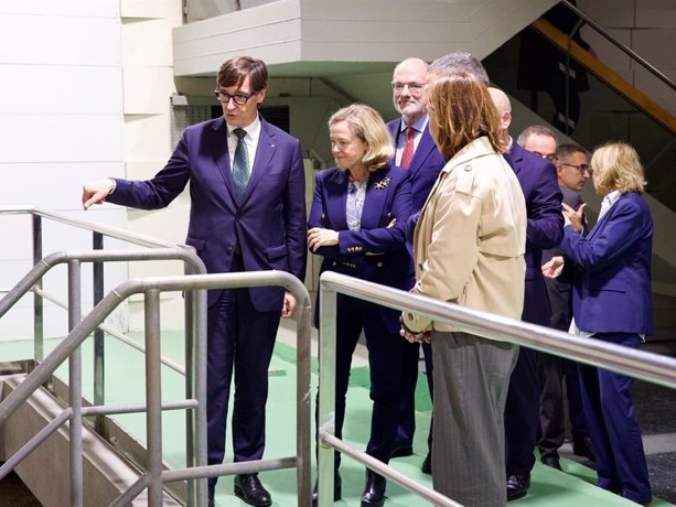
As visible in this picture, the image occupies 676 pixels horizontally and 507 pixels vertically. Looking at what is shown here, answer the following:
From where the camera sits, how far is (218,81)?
4.20 m

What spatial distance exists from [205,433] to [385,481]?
63 centimetres

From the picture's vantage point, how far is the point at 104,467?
440 centimetres

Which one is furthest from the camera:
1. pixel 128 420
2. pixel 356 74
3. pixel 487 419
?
pixel 356 74

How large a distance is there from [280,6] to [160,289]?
139 inches

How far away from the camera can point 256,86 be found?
4.17 metres

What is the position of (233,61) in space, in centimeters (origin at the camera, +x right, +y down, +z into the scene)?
(-39, -71, 416)

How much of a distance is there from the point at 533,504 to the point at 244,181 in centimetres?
172

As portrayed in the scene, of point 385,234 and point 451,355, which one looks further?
point 385,234

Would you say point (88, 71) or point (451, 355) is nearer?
point (451, 355)

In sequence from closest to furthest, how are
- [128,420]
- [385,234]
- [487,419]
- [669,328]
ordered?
[487,419]
[385,234]
[128,420]
[669,328]

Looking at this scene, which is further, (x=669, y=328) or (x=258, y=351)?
(x=669, y=328)

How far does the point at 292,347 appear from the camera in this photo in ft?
23.3

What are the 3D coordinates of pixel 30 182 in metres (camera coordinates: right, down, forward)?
(-2.06, -0.48, 7.59)

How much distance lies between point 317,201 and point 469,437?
5.84 ft

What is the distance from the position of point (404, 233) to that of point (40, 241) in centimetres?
248

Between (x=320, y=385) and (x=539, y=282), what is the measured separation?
1.45 meters

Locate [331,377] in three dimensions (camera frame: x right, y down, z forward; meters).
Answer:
(-0.02, 0.35, 3.15)

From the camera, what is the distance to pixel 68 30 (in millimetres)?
7617

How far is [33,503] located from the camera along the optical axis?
6514 mm

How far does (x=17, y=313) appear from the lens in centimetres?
763

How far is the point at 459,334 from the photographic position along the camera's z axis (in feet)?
9.44

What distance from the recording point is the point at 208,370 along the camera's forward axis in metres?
4.19
